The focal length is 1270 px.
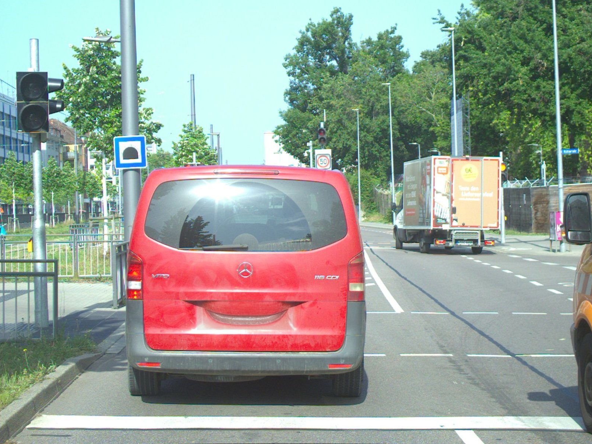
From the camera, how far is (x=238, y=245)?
29.9 ft

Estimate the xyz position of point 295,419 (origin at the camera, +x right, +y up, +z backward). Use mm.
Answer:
(-2, -1436, -9305)

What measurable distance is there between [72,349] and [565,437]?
5296 mm

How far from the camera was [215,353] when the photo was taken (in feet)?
29.8

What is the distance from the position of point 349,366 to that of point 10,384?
2.84 m

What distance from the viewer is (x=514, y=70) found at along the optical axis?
70828mm

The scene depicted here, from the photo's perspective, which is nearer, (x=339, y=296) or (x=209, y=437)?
(x=209, y=437)

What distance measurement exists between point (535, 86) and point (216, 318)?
6411cm

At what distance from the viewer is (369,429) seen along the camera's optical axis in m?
8.95

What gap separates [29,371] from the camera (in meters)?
10.8

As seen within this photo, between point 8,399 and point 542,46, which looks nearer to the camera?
point 8,399

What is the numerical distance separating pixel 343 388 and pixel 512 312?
970 centimetres

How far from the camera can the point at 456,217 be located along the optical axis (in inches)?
1527

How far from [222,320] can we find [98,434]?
4.24 feet

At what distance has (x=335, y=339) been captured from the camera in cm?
909

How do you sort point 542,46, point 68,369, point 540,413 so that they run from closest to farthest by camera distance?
1. point 540,413
2. point 68,369
3. point 542,46

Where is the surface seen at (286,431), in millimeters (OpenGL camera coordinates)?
(-66, -1443, -8802)

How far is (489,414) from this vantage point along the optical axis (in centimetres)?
946

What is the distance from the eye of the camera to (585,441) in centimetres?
843

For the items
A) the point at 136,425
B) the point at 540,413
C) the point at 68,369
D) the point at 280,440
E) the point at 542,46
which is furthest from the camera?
the point at 542,46

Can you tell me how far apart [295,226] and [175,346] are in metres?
1.22

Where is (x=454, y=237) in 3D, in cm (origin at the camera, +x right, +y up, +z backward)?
(527, -52, -4214)

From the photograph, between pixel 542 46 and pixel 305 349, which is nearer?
pixel 305 349
